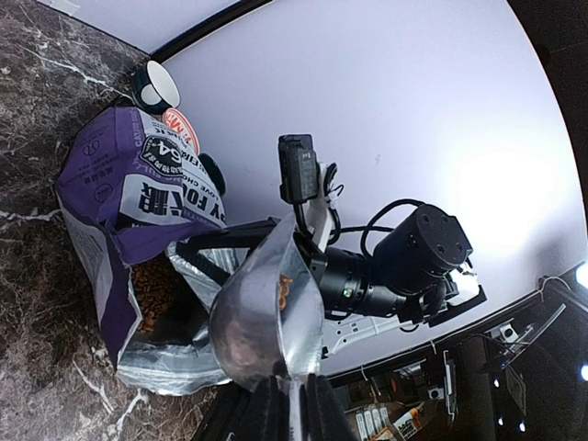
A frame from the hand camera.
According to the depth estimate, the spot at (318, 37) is 68 centimetres from the camera.
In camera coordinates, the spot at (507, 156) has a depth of 64 centimetres.
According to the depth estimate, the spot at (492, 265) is 69 centimetres from the camera.
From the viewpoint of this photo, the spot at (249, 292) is 11 centimetres away.
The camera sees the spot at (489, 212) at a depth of 67 centimetres.
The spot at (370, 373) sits 77 centimetres from the camera.
